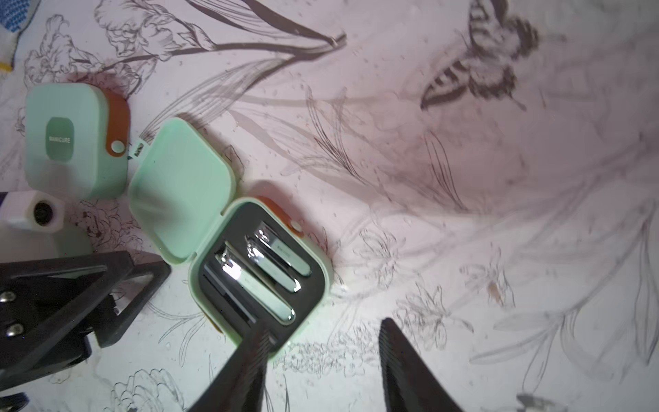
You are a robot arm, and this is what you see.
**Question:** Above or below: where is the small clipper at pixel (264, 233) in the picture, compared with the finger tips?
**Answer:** The small clipper at pixel (264, 233) appears above the finger tips in the picture.

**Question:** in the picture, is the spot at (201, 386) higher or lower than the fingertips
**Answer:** The spot at (201, 386) is lower in the picture.

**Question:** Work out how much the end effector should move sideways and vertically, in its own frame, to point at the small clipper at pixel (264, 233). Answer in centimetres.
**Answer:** The in-plane displacement from the gripper axis to the small clipper at pixel (264, 233) amounts to 5.3 centimetres to the left and 2.4 centimetres down.

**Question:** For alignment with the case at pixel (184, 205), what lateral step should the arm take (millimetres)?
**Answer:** 141 millimetres to the left, more or less.

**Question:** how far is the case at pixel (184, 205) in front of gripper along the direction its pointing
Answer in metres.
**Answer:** The case at pixel (184, 205): 0.140 metres.

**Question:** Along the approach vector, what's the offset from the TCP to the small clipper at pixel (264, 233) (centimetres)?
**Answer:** Roughly 10.2 centimetres ahead of the tips.

